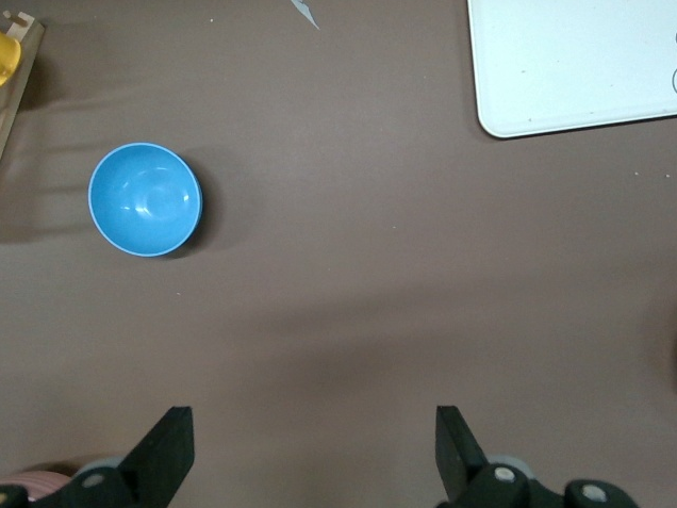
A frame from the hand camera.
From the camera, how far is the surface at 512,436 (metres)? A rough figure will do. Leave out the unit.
0.57
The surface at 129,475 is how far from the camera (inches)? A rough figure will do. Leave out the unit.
4
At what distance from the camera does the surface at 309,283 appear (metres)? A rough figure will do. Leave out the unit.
0.55
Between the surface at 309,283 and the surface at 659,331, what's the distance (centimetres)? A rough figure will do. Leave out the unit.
48
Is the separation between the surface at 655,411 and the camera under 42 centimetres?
No
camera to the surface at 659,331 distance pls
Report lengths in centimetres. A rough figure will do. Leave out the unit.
55
